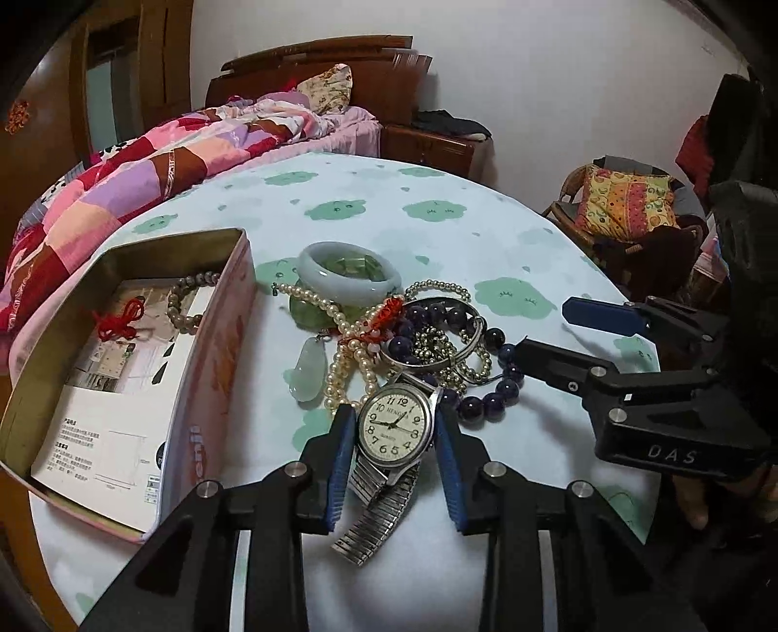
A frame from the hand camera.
The jade pendant and the silver watch: which is further from the camera?
Answer:
The jade pendant
The cushion and the open pink tin: which is further from the camera?
Answer:
The cushion
Tell me how wide the jade pendant is. Round it. Write numbers in words.
Answer:
Two centimetres
what's the real distance the jade pendant at x=308, y=369 to the cushion at x=627, y=204
Round it. Write numbers in words.
Answer:
One hundred sixteen centimetres
